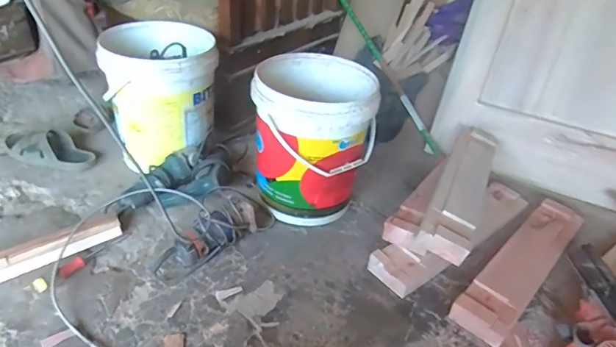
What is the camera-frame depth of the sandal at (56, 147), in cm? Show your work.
Opposite edges: (4, 141), (96, 157)
Actual span parallel to the image plane ~ 27.4 cm
Apparent span = sqrt((96 - 4)**2 + (157 - 141)**2) = 93 px
Focal length ~ 440 px
Distance = focal length * actual span / apparent span = 440 * 27.4 / 93 = 129.6 cm
